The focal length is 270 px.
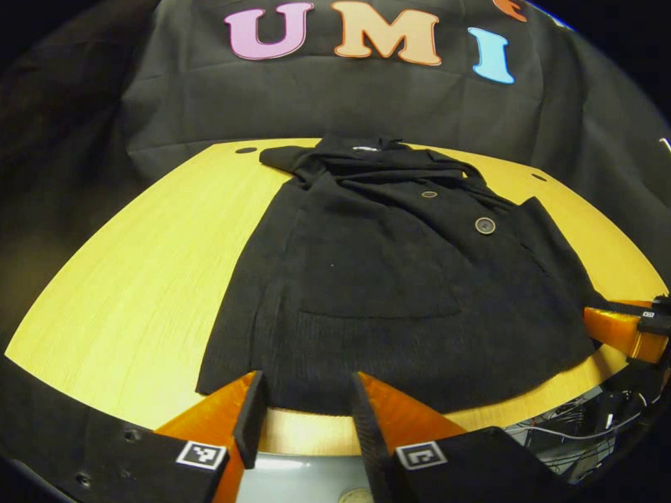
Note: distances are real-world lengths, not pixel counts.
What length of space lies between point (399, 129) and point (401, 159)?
480 mm

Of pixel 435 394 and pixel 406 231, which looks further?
pixel 406 231

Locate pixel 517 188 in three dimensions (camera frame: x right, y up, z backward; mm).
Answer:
(374, 152, -433)

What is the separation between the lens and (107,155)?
1.826ft

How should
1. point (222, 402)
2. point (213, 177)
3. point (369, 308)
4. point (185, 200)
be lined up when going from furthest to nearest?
point (213, 177), point (185, 200), point (369, 308), point (222, 402)

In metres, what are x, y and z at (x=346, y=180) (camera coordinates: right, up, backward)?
(0.015, 0.103, -0.331)

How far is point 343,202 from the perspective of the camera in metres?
0.28

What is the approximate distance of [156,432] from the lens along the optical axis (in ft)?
0.19

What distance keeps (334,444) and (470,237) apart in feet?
0.71

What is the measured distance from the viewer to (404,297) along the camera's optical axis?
6.95 inches

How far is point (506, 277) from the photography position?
188 millimetres

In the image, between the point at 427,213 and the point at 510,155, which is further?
the point at 510,155

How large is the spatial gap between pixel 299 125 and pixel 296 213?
64.4 centimetres

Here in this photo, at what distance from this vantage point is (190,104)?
664 mm

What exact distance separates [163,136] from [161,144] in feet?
0.12

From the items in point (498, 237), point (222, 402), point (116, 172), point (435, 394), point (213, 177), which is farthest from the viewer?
point (116, 172)

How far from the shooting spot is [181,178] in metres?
0.39

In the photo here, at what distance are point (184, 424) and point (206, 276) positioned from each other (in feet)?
0.47

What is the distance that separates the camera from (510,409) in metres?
0.11

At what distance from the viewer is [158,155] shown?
737 millimetres

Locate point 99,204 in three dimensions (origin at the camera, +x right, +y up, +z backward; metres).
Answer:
(-0.708, 0.183, -0.551)

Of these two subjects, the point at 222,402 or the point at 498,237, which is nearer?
the point at 222,402

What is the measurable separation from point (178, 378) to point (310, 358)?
8.1cm
